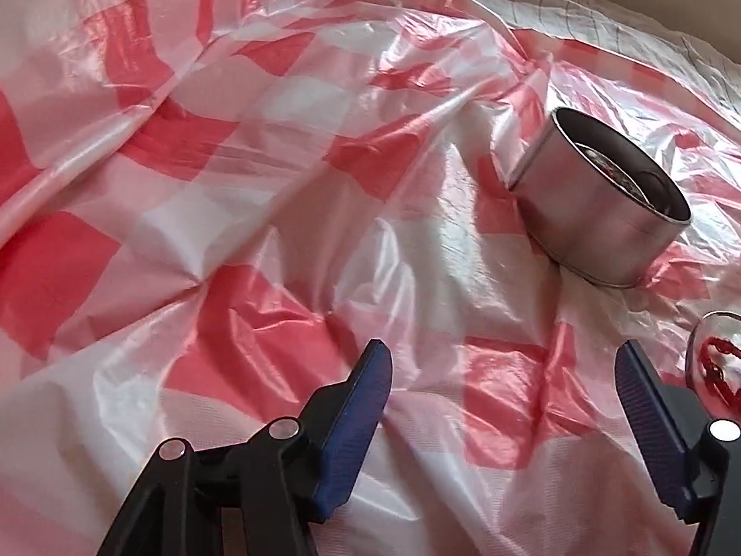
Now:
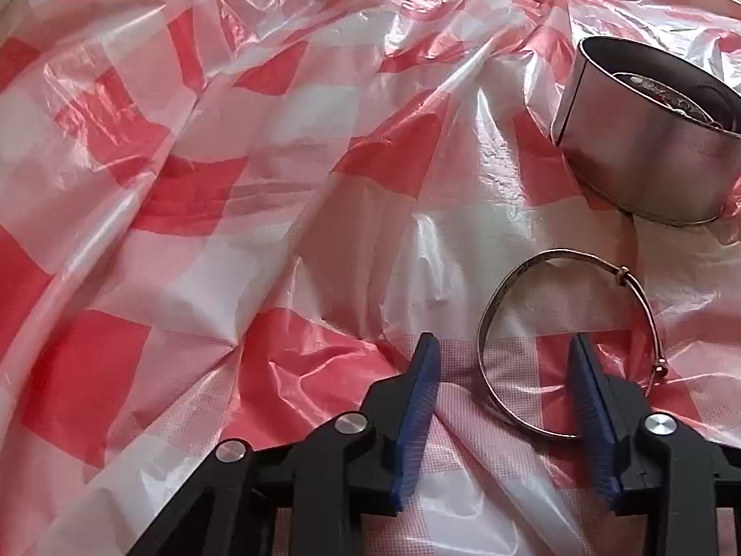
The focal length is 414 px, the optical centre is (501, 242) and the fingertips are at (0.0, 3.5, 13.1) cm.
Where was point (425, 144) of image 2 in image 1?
[403, 159]
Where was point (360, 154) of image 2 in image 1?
[348, 153]
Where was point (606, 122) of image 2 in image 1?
[556, 182]
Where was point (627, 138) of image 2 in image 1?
[571, 200]
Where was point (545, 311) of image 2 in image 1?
[475, 324]
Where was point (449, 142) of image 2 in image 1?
[421, 163]
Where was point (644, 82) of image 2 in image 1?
[598, 157]
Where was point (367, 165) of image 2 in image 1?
[351, 163]
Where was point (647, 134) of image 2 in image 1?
[589, 201]
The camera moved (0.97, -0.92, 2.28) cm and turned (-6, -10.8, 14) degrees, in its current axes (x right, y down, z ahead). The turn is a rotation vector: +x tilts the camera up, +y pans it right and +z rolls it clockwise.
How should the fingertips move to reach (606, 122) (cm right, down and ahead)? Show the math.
Match in image 1: (556, 182)
Lens distortion: too large to triangulate
Depth ≈ 15.7 cm
Right of the camera ≈ 4.2 cm
Down from the camera ≈ -4.8 cm
From the fingertips = (right, down, depth) - fingertips = (4.2, -4.8, 15.7) - (0.0, 3.5, 13.1) = (4.2, -8.3, 2.6) cm
If I closed now, would that point be between the fingertips? no
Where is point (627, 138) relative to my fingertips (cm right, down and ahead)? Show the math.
Match in image 1: (571, 200)
Lens distortion: too large to triangulate
Depth ≈ 15.4 cm
Right of the camera ≈ 5.0 cm
Down from the camera ≈ -4.1 cm
From the fingertips = (right, down, depth) - fingertips = (5.0, -4.1, 15.4) - (0.0, 3.5, 13.1) = (5.0, -7.6, 2.3) cm
If I closed now, would that point be between the fingertips? no
